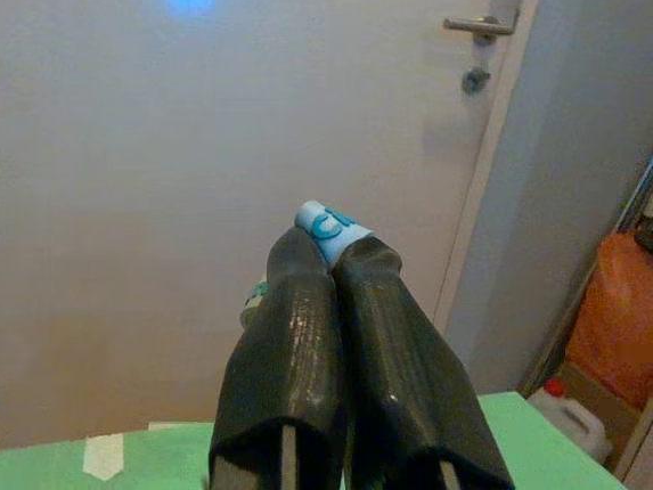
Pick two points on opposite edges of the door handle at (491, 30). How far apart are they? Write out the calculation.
Actual span ≈ 11.1 cm
Opposite edges: (452, 30), (514, 30)
Apparent span = 514 − 452 = 62 px
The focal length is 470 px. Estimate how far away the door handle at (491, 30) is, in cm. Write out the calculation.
Depth = focal length × actual span / apparent span = 470 × 11.1 / 62 = 84.1 cm
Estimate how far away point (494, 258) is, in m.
1.01
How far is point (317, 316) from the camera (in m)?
0.07
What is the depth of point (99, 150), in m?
0.73
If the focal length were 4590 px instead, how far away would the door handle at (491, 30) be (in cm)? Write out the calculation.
Depth = focal length × actual span / apparent span = 4590 × 11.1 / 62 = 821.8 cm
